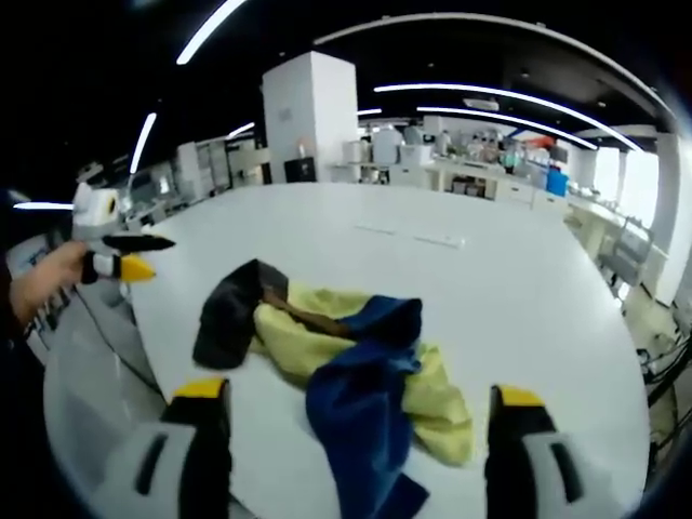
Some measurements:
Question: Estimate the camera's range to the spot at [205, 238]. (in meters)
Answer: 0.659 m

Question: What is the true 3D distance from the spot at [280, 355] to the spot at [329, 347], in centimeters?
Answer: 5.9 cm

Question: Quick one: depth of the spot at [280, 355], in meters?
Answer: 0.237 m

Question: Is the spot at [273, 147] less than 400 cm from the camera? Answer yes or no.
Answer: Yes

